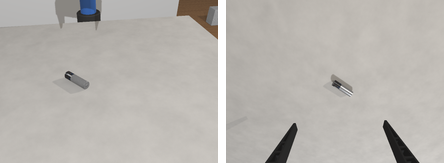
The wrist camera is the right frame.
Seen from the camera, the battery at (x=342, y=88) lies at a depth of 318 mm.
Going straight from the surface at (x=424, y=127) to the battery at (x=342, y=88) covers 353 mm.
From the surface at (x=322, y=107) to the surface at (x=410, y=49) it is 302 mm.
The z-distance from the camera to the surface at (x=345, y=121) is 407 mm.
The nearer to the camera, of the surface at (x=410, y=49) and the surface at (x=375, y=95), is the surface at (x=410, y=49).
